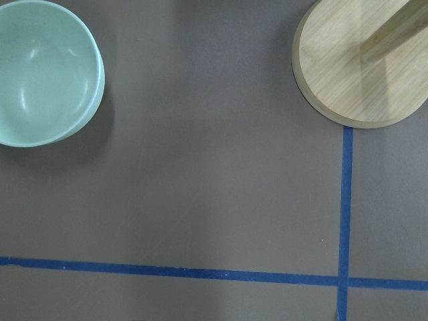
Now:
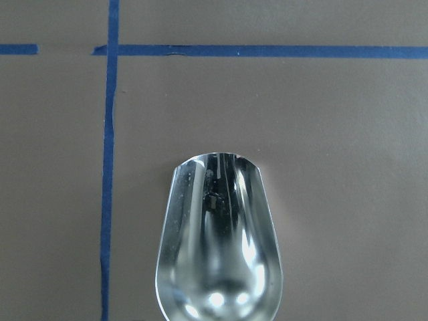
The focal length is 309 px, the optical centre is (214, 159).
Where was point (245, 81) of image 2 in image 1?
[69, 290]
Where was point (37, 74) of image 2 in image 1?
out of view
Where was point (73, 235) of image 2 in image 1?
out of view
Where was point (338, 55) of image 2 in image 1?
[145, 272]
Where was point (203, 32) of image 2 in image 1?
[36, 247]
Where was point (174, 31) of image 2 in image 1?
[12, 245]
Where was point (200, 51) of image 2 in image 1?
[32, 263]
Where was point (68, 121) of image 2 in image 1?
out of view
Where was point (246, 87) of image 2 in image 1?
[70, 295]
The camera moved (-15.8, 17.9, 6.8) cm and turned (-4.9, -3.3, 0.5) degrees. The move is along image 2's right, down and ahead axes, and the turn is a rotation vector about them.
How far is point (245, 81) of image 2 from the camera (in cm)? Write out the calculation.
In image 1: (69, 290)
Lens distortion: small
Without the rotation = (69, 290) rotated by (4.9, 3.3, -0.5) degrees = (95, 258)
Parallax in y = 258 − 81 = 177 px
Pixels from centre = 258 − 159 = 99 px
Depth = (focal length × move down − pixels from centre × move ahead) ÷ parallax = (309 × 17.9 − 99 × 6.8) ÷ 177 = (5531.1 − 673.2) ÷ 177 = 4857.9 ÷ 177 = 27.4 cm
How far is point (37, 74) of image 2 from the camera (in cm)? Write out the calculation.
In image 1: out of view, so can't triangulate
Estimated depth ≈ 28.9 cm
